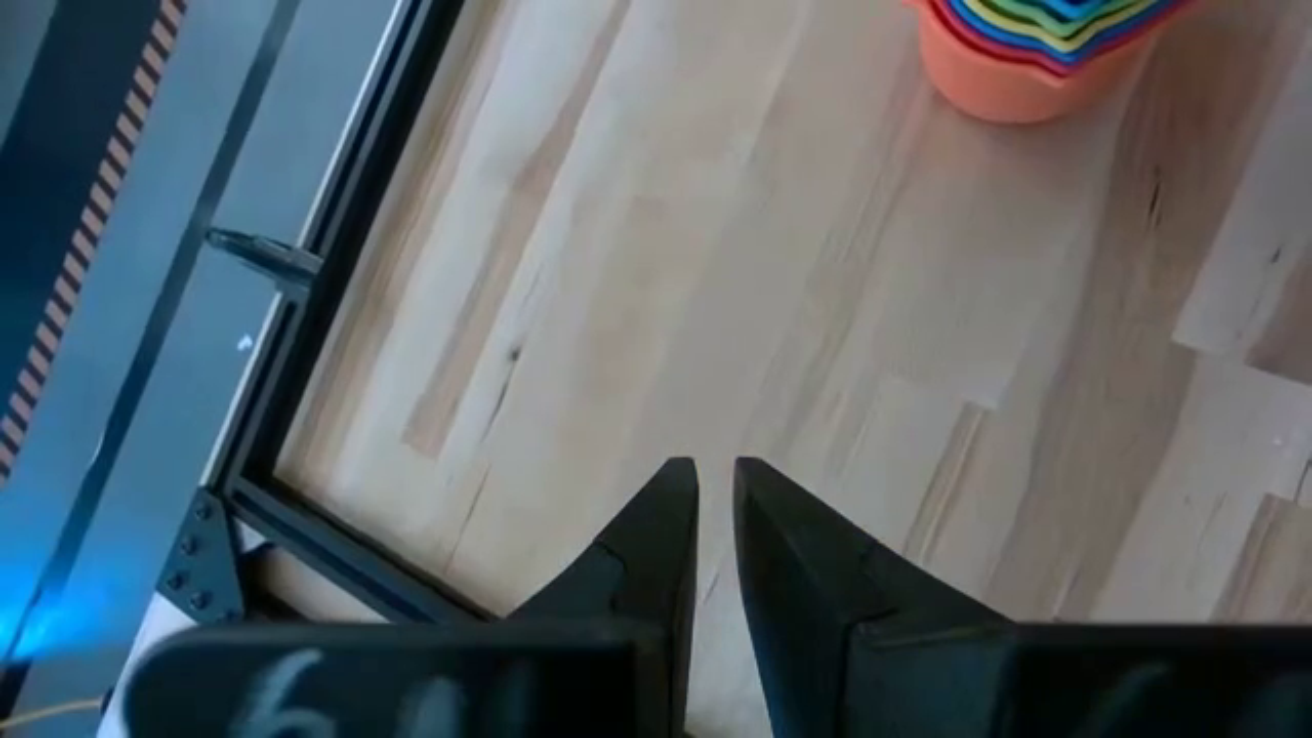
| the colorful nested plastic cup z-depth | 24 cm |
